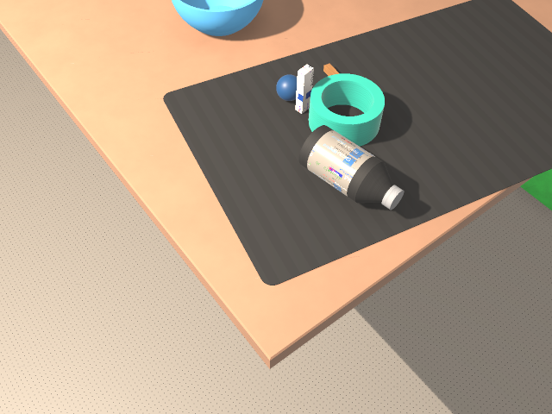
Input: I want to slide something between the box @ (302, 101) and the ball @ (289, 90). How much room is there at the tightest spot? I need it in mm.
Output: approx. 6 millimetres
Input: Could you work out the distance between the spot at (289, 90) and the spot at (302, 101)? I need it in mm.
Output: approx. 27 millimetres
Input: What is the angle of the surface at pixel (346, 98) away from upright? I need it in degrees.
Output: approx. 0 degrees
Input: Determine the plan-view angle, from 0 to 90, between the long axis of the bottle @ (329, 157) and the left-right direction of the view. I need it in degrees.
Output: approx. 42 degrees
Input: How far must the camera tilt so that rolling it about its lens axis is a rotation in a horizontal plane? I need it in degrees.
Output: approx. 37 degrees
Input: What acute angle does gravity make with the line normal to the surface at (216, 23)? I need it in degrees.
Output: approx. 74 degrees
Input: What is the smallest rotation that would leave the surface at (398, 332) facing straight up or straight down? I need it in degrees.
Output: approx. 0 degrees
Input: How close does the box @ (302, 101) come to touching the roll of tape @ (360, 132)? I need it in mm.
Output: approx. 5 millimetres
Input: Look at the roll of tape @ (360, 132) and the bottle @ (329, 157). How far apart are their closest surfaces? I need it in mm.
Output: approx. 9 millimetres
